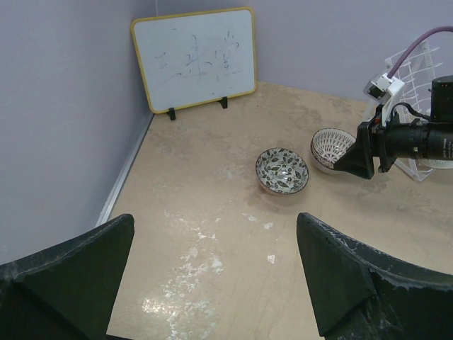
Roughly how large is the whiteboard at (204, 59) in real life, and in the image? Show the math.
Real size ≈ 29.4 cm
Opposite edges: (140, 67), (254, 54)
Size in the image = sqrt((254 - 140)^2 + (67 - 54)^2) = 115 px
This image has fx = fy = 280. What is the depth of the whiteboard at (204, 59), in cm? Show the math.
Distance from the camera = focal length * real size / size in the image = 280 * 29.4 / 115 = 71.6 cm
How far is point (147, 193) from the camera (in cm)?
59.7
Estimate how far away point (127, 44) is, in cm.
58.4
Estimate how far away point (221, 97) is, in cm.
74.4
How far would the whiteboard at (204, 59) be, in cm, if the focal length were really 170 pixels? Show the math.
Distance from the camera = focal length * real size / size in the image = 170 * 29.4 / 115 = 43.5 cm
